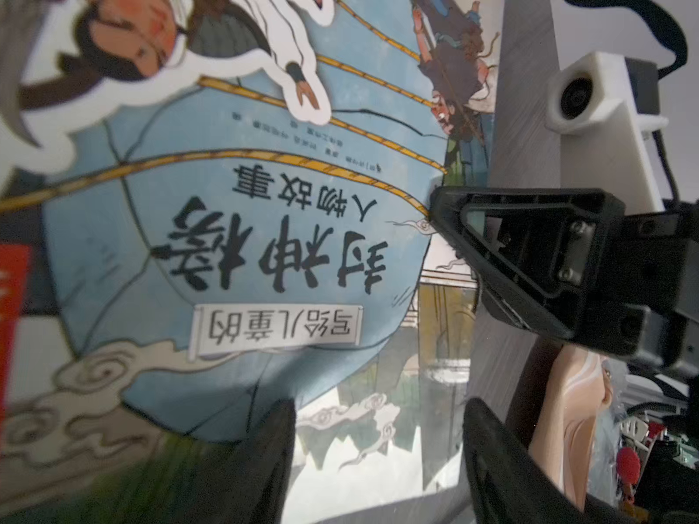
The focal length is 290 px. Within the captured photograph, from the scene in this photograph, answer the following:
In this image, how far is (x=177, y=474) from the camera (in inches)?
3.29

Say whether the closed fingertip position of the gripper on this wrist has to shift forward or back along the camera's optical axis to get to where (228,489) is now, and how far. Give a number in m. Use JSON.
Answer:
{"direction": "back", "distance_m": 0.032}

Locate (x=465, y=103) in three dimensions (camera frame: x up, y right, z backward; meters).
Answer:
(0.071, 0.056, -0.135)

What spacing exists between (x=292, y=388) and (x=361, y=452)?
4.5 centimetres

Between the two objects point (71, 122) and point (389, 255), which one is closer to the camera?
point (71, 122)

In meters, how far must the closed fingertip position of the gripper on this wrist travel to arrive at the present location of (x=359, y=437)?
0.029

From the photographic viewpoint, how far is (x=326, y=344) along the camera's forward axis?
105 mm

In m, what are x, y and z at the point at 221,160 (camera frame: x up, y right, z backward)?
(0.027, -0.035, -0.084)

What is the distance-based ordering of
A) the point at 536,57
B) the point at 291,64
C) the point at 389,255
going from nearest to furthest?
the point at 291,64 → the point at 389,255 → the point at 536,57

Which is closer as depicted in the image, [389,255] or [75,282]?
[75,282]

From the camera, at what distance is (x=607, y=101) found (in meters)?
0.124

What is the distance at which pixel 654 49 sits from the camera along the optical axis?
0.255m

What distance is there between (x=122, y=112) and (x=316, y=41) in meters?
0.061

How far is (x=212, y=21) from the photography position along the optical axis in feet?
0.268

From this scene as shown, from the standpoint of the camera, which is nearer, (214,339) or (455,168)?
(214,339)

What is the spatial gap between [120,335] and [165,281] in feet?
0.047

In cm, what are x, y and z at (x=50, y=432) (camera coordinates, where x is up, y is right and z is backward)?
(-3.4, -6.4, -7.0)

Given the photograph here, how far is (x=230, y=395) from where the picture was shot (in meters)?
0.089

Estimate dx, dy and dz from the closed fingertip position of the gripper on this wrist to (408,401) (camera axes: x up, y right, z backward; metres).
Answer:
(-0.010, 0.020, -0.036)

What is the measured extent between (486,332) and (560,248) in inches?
3.60

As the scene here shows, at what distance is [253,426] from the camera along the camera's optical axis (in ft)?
0.306

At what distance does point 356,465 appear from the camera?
12.0 centimetres

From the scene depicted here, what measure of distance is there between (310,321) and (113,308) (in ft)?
0.168

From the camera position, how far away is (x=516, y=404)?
0.232 metres

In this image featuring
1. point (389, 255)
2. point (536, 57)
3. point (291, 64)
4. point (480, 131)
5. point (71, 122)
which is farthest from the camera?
point (536, 57)

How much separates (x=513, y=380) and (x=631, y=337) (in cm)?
15.0

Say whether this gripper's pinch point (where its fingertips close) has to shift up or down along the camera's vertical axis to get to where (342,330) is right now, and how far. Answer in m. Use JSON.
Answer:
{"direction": "up", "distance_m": 0.025}
